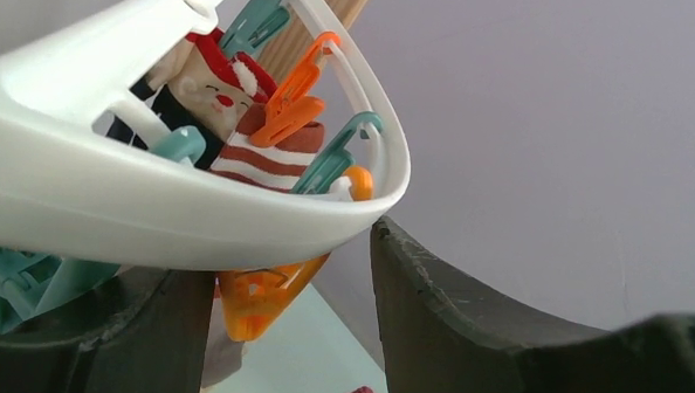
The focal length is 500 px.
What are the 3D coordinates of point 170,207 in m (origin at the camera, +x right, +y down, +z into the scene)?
(-0.027, 0.002, 0.075)

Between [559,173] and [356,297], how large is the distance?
346 mm

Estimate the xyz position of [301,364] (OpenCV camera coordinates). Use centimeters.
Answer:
(-6.0, 21.1, 64.1)

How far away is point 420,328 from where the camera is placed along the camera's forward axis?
91 millimetres

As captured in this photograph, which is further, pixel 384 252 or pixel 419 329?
pixel 384 252

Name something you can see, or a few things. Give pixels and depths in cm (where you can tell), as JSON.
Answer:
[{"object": "orange plastic clothespin clip", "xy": [269, 295], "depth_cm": 13.4}, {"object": "white plastic ring hanger", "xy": [93, 202]}]

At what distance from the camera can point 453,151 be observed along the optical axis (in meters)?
0.67

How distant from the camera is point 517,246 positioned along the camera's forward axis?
2.144ft

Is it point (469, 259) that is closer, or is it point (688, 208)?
point (688, 208)

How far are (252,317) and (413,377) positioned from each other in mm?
54

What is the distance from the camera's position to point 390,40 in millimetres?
671

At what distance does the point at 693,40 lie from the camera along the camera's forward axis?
1.703ft

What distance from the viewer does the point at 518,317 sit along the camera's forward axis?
79 millimetres

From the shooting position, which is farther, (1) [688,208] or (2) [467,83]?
(2) [467,83]

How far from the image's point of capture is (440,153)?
0.67 metres

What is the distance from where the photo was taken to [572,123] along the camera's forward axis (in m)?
0.59

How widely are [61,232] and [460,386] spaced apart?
0.06 meters

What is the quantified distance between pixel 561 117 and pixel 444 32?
173mm
